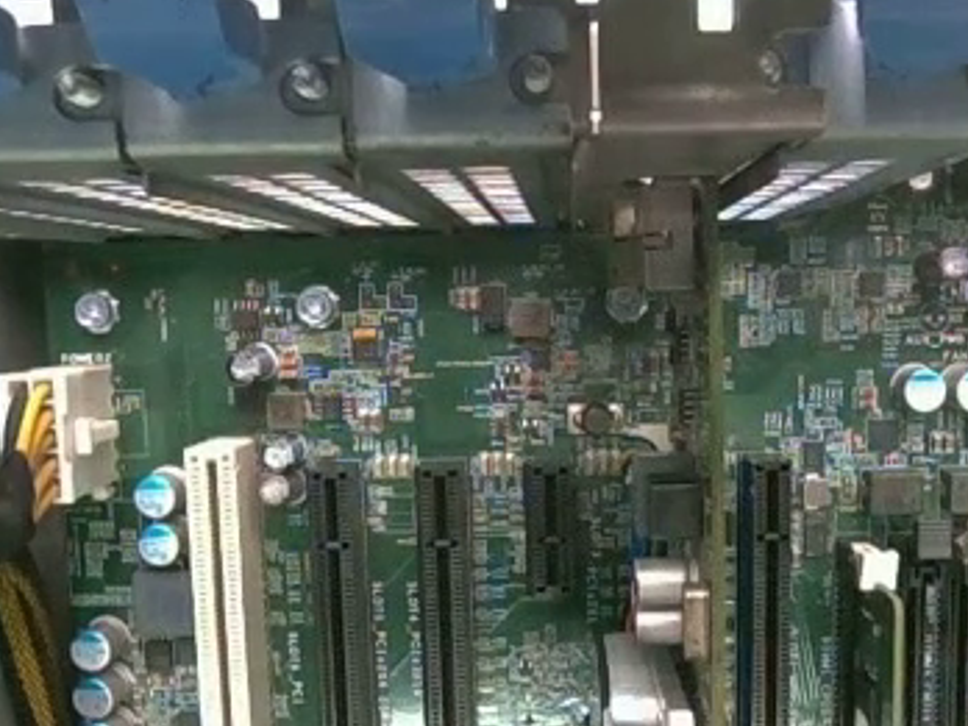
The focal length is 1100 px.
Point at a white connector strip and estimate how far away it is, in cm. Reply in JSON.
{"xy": [223, 463], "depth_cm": 19.7}
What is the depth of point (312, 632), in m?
0.214
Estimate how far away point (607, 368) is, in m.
0.210
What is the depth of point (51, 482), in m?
0.185
